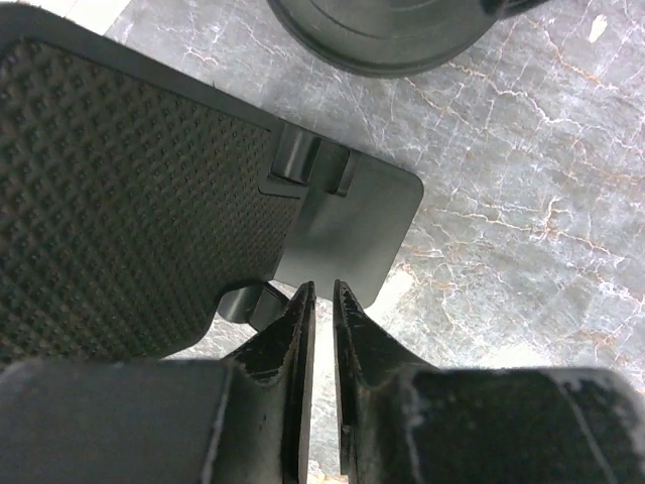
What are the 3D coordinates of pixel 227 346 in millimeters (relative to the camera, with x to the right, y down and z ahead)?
(-52, 53, 205)

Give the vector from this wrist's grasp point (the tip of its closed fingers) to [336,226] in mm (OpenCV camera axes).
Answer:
(5, -26, 34)

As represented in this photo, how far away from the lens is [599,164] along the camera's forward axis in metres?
0.18

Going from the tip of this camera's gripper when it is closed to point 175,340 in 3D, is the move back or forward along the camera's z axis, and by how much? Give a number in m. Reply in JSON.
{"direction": "back", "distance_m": 0.047}

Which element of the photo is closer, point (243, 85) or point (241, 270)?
point (241, 270)

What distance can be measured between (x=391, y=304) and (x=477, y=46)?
0.410 ft

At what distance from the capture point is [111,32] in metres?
0.17

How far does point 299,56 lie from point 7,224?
0.470ft

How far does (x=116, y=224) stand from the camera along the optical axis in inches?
2.81

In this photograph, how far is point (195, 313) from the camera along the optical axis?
10.5cm

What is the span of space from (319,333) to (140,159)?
0.15 m

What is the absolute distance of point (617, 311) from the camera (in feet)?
0.67

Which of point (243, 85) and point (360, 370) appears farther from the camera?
point (243, 85)

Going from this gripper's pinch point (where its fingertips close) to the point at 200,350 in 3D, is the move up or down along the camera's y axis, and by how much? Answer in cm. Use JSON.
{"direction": "down", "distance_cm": 3.7}

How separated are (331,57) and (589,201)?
5.50 inches

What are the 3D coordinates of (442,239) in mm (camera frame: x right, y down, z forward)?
(56, -2, 193)

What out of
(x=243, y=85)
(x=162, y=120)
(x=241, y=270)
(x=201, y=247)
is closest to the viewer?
(x=162, y=120)

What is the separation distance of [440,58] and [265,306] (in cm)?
12.3

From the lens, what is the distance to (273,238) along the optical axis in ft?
0.42

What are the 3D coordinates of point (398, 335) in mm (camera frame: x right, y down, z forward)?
(36, 48, 205)

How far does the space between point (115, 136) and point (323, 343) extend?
160 mm

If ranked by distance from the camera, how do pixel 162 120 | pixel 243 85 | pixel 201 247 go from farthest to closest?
pixel 243 85
pixel 201 247
pixel 162 120

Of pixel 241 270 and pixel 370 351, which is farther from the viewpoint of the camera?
pixel 241 270

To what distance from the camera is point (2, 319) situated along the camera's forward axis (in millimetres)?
61

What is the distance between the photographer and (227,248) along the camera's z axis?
0.11 metres

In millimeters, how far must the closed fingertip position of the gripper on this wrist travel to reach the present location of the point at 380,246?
51

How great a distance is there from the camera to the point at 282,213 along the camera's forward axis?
0.13 metres
